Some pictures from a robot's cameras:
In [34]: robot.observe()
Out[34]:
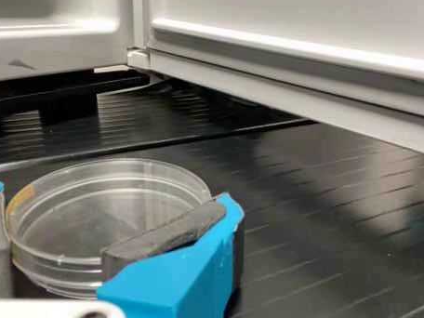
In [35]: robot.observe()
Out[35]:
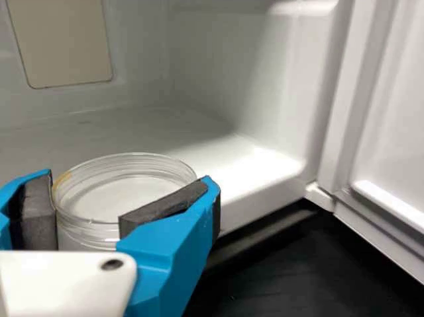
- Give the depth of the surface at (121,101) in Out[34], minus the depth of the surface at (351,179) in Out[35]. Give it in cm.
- 20.7cm
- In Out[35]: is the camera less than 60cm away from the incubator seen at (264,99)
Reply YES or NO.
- YES
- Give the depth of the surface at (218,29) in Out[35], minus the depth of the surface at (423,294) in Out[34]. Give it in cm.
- 15.7cm
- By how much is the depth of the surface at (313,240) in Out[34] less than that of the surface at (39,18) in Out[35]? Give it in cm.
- 15.0cm
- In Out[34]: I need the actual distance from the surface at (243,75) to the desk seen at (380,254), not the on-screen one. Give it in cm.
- approx. 16.6cm
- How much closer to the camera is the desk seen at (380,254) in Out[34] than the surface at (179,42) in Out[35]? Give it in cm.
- 20.9cm
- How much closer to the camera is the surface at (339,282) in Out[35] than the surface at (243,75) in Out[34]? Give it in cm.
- 6.4cm
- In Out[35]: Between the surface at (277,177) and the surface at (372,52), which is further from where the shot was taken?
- the surface at (277,177)
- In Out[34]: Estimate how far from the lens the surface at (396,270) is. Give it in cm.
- approx. 19.2cm
